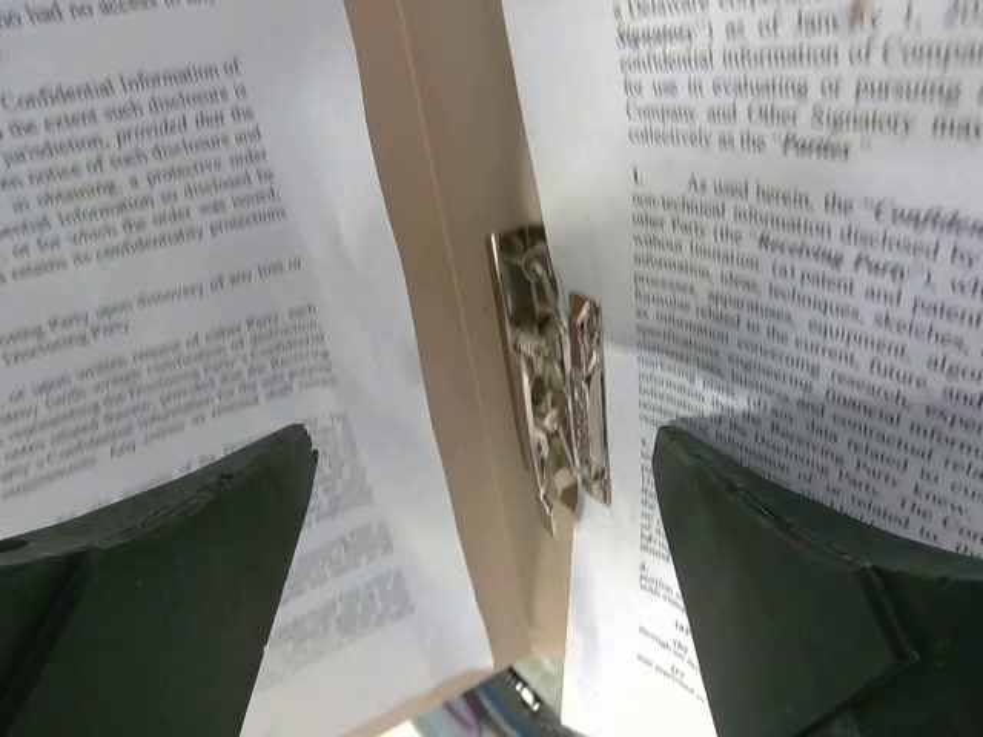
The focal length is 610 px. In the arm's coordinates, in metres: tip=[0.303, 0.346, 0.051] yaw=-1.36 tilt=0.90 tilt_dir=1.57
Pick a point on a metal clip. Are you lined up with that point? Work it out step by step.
Metal clip: pixel (550, 330)
Where the gripper would land if it went straight down: (575, 385)
Gap right in the image ≈ -0.011 m
Gap up in the image ≈ 0.012 m
Image right, in the arm's axes = (cos(yaw), sin(yaw)) = (cos(-1.36), sin(-1.36)) = (0.209, -0.978)
Image up, in the arm's axes = (-sin(yaw), cos(yaw)) = (0.978, 0.209)
Move = gap right * image right + gap up * image up = -0.011 * (0.209, -0.978) + 0.012 * (0.978, 0.209) = (0.009, 0.013) m
Target = tip + move = (0.303, 0.346) + (0.009, 0.013) = (0.312, 0.359) m
Length of the move = sqrt(0.009^2 + 0.013^2) = 0.016 m
Lined up (within 0.02 m)? 0.016 < 0.02, so yes
